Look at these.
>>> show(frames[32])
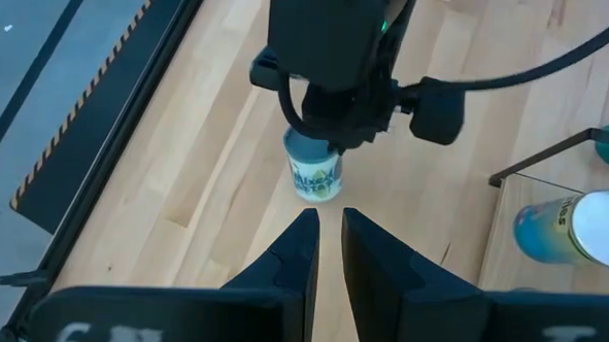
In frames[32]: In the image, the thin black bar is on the right.
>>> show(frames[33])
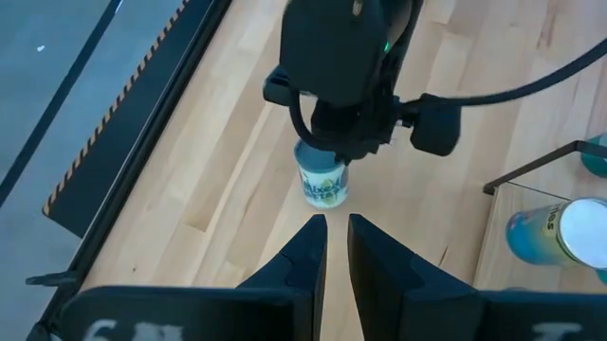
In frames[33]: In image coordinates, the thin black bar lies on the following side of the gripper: right.
